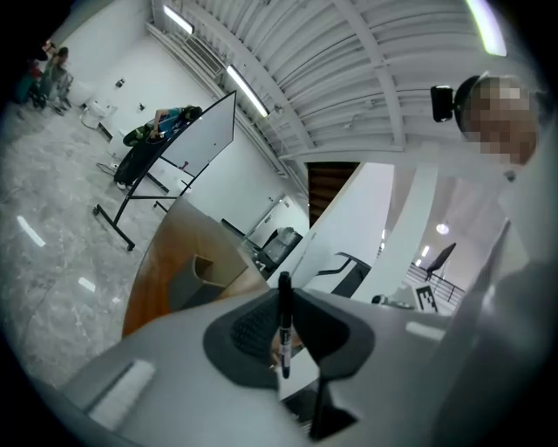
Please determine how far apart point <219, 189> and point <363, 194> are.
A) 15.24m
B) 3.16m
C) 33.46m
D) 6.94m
B
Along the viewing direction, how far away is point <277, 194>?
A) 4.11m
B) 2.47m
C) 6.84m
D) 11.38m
A
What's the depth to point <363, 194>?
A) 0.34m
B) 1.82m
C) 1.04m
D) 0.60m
B
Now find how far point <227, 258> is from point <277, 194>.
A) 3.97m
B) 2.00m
A
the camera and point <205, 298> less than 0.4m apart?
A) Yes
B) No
A
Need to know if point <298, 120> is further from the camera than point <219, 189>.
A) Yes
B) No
B
